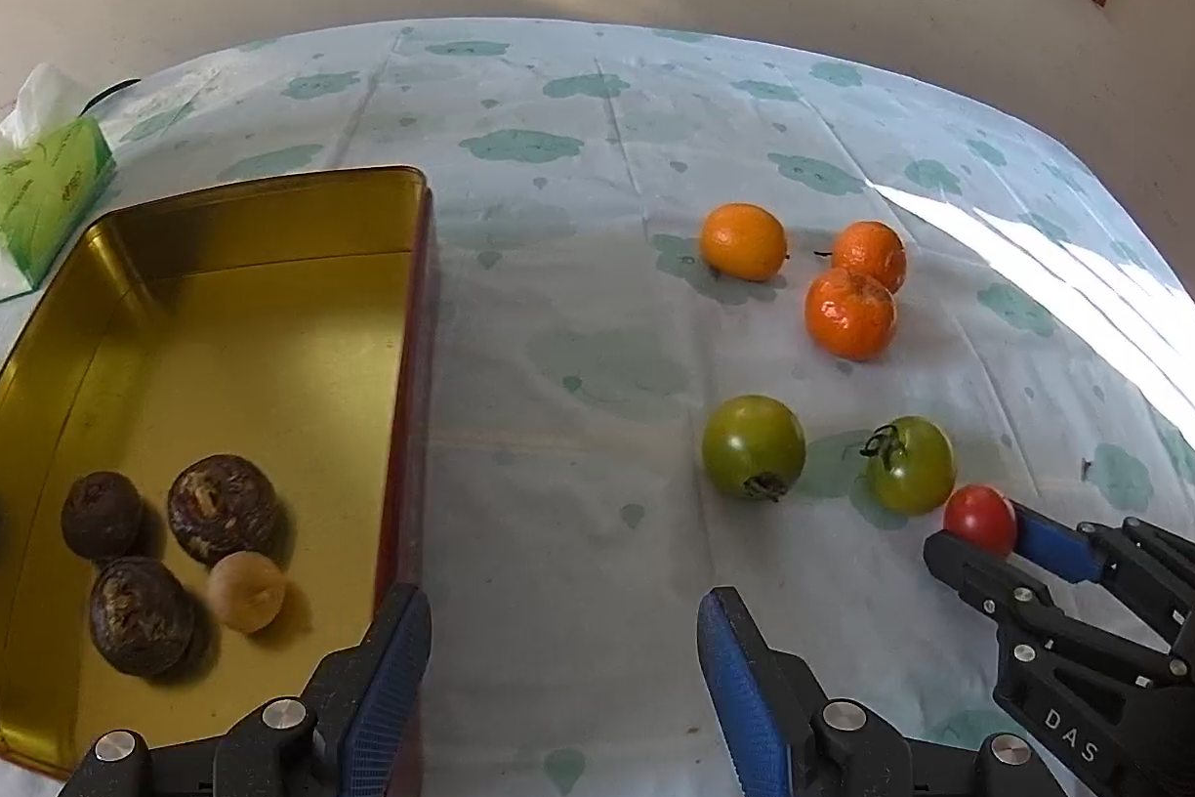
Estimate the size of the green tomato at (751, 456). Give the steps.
Real size ≈ 3.3 cm
Edges: (746, 497), (761, 395)
Apparent size = √((761 − 746)² + (497 − 395)²) = 103 px
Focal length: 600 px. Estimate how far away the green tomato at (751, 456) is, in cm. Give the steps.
Distance = focal length × real size / apparent size = 600 × 3.3 / 103 = 19.2 cm
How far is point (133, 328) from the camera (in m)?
0.233
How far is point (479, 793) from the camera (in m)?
0.148
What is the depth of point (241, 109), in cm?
36.0
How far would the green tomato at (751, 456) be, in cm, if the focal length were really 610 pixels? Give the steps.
Distance = focal length × real size / apparent size = 610 × 3.3 / 103 = 19.5 cm
